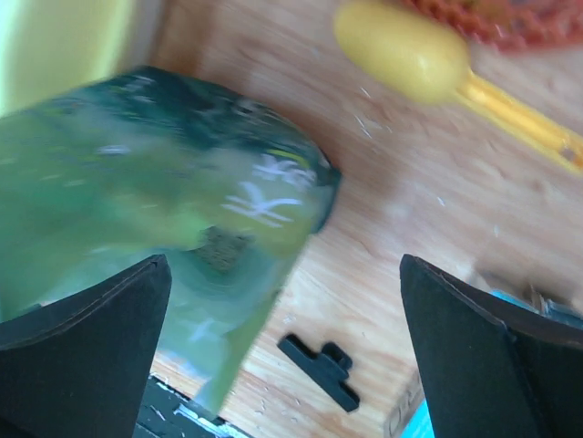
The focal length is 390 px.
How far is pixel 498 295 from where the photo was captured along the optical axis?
0.31m

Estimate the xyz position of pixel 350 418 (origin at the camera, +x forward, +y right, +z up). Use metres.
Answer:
(0.406, 0.061, -0.206)

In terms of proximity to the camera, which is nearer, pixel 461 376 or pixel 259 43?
pixel 461 376

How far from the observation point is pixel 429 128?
33.7 centimetres

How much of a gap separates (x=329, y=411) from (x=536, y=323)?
372mm

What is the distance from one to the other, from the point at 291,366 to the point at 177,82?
0.963 ft

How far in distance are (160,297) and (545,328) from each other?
4.48 inches

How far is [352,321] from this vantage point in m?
0.39

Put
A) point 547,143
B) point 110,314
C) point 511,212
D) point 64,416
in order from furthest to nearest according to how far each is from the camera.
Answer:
point 511,212
point 547,143
point 110,314
point 64,416

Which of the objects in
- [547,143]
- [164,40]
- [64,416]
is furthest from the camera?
[164,40]

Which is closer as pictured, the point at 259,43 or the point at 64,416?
the point at 64,416

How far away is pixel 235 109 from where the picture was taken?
26.7 cm

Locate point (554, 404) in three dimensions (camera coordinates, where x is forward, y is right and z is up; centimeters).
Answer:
(6.4, 4.3, -3.0)

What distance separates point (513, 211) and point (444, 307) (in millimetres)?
278

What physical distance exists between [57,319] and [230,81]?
1.028 feet

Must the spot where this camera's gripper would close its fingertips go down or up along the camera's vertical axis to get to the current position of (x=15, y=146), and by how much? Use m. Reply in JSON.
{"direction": "up", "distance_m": 0.052}

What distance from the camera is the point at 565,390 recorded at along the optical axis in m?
0.06

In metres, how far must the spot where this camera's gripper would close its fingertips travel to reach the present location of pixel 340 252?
0.23

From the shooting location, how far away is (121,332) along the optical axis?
0.11m

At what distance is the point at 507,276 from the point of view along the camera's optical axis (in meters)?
0.35

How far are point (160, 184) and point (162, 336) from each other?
0.07 metres

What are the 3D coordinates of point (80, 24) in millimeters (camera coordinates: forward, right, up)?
(260, -143, 132)

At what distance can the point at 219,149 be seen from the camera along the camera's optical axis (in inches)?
8.59

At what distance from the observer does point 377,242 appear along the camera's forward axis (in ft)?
1.20

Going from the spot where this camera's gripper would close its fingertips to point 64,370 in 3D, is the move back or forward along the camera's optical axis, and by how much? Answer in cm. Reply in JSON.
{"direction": "back", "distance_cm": 7.0}

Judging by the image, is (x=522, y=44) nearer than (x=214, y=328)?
No

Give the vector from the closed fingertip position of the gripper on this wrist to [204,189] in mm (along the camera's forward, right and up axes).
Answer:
(40, -34, 31)
